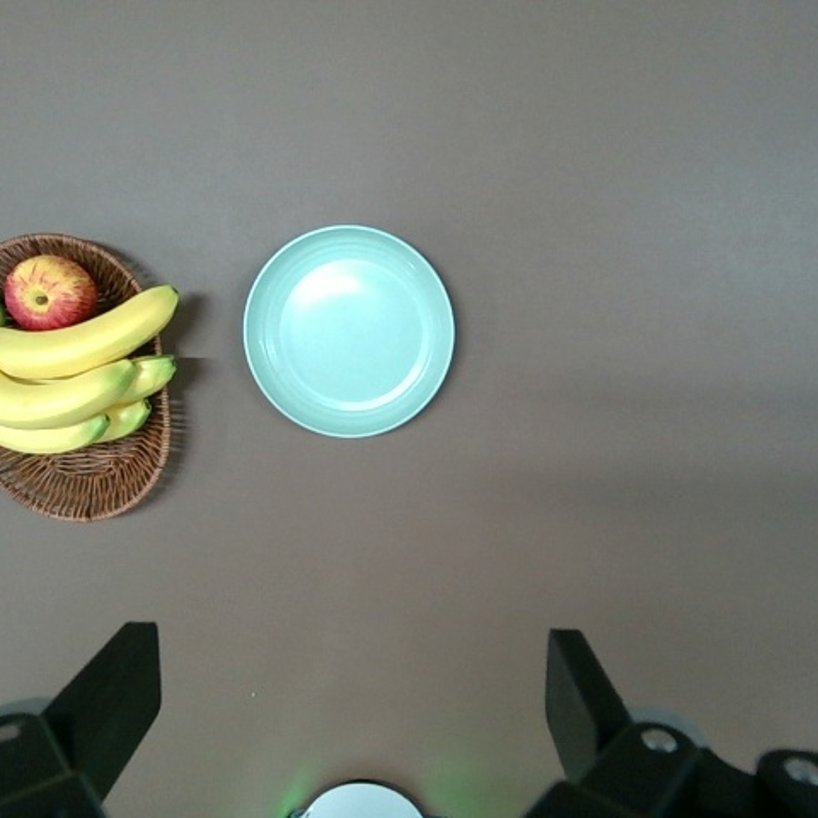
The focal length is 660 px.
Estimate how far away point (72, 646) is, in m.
0.720
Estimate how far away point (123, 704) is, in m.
0.130
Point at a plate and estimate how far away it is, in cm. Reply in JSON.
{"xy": [348, 331], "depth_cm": 63.8}
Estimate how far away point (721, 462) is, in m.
0.652
